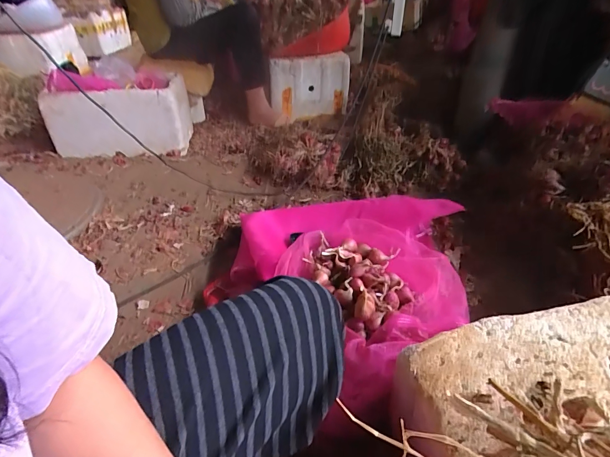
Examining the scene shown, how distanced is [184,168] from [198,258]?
525 millimetres

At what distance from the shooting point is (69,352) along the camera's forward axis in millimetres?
289

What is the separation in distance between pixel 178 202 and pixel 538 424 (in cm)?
115.0

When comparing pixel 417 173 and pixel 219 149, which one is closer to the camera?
pixel 417 173

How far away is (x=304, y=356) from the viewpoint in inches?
16.84

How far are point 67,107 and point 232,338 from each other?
1329mm

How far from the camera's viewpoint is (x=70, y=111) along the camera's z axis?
1.339m

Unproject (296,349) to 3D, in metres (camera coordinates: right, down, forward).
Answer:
(-0.010, 0.141, 0.425)

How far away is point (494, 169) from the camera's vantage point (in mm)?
1191

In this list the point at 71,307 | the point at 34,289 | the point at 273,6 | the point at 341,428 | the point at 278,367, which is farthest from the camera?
the point at 273,6

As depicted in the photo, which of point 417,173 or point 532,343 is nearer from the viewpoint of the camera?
point 532,343

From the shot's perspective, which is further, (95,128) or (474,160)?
(474,160)

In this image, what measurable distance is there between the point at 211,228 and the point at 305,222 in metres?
0.300

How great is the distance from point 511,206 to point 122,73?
1.472m

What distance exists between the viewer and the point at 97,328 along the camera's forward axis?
313 millimetres

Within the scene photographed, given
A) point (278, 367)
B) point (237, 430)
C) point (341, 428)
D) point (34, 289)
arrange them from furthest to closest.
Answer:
1. point (341, 428)
2. point (278, 367)
3. point (237, 430)
4. point (34, 289)

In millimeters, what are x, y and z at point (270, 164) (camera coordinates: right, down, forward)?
(-122, -223, 1278)

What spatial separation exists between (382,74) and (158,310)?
1797 millimetres

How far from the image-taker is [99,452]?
0.283m

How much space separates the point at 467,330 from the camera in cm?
44.1

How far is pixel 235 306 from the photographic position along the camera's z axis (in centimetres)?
44.7

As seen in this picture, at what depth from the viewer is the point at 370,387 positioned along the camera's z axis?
1.700 feet

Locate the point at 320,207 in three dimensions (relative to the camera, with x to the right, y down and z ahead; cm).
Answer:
(4.6, -6.2, 105.9)
